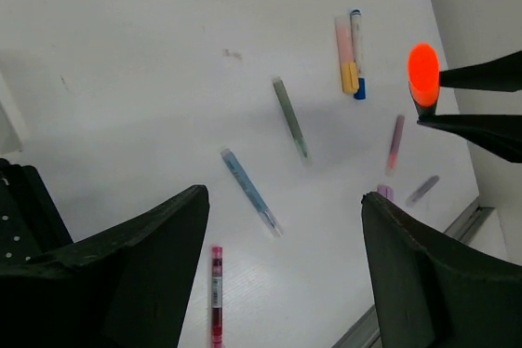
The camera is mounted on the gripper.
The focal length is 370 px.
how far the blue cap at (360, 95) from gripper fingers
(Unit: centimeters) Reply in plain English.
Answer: The blue cap at (360, 95) lies roughly 43.4 cm from the fingertips.
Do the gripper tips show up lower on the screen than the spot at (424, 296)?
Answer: No.
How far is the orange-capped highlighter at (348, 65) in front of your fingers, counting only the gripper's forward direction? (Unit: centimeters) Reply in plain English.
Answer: Projected onto the approach axis, the distance from the fingertips to the orange-capped highlighter at (348, 65) comes to 36.2 cm.
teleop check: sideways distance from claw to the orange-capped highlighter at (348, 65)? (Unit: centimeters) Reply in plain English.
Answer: The side-to-side move that centers the gripper on the orange-capped highlighter at (348, 65) is 7.7 cm to the right.
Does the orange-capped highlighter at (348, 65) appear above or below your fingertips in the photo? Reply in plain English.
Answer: In the photo, the orange-capped highlighter at (348, 65) is above the fingertips.
